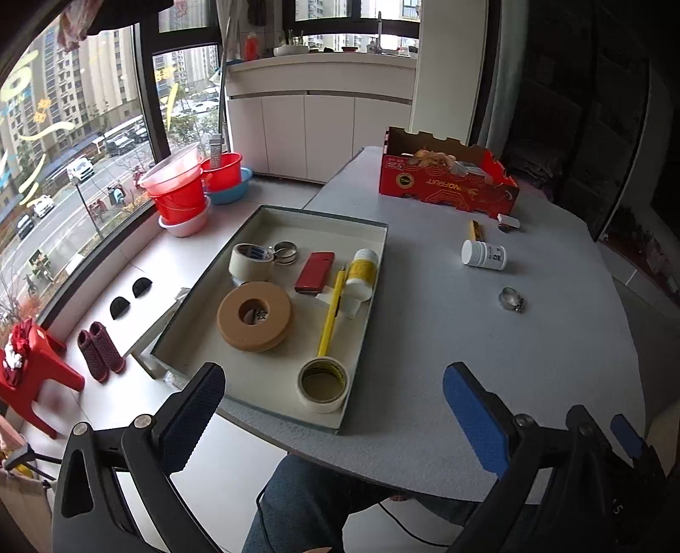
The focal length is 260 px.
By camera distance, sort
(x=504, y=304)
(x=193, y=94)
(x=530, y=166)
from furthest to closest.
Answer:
1. (x=193, y=94)
2. (x=530, y=166)
3. (x=504, y=304)

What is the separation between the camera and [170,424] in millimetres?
64

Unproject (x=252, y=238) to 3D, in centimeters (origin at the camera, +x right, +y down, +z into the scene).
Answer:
(-12.5, -8.0, 38.6)

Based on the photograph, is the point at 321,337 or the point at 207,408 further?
the point at 321,337

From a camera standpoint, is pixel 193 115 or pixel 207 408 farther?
pixel 193 115

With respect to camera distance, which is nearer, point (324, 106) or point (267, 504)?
point (267, 504)

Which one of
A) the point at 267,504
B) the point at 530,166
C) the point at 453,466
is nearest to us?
the point at 453,466

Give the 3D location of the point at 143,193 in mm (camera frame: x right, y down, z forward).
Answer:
(-1124, -570, 1162)

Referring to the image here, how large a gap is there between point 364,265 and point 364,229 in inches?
3.79

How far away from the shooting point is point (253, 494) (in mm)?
544

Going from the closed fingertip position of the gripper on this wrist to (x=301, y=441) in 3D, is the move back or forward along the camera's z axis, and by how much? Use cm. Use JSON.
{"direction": "forward", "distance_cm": 8.0}

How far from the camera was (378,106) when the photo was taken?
39.78 inches

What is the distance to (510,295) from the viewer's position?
1.053 ft

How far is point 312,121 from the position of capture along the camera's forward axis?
1.191 metres

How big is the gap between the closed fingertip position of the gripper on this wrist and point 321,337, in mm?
150

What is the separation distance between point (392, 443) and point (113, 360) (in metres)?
1.052

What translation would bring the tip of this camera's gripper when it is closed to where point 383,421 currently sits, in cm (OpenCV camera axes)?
(4.8, 9.0, 9.3)

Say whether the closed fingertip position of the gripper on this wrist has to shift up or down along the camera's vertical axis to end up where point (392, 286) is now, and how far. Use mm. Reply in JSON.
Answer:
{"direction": "up", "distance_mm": 39}

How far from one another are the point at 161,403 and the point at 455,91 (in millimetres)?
1591

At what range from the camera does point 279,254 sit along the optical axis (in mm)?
357

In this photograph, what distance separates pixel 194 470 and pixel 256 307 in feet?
2.243

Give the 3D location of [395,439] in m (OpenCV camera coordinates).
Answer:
(0.058, 0.139, 0.211)

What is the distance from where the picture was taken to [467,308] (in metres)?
0.313

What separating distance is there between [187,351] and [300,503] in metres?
0.230

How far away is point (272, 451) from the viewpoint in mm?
636

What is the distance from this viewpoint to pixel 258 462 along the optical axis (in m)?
0.610

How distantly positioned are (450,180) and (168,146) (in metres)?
1.511
